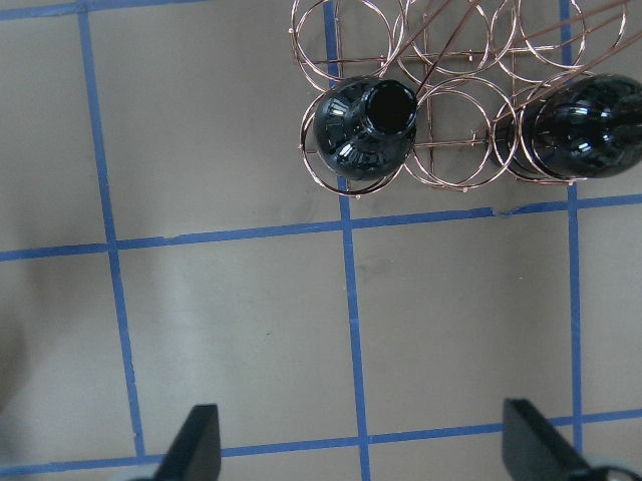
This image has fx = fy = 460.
- Give me the depth of pixel (333,423). In mm, please.
- around 504 millimetres
- Of pixel (574,115) and pixel (478,360), which has the smaller depth?
- pixel (574,115)
- Tell me the distance from the viewpoint to pixel (610,208). In mm, please.
- around 481 millimetres
- If I'm looking through this camera, how far away is pixel (313,206) (mm)?
- around 476 millimetres
- Can you tell if pixel (562,54) is more than 250 millimetres away from the camera? Return a boolean.
- true
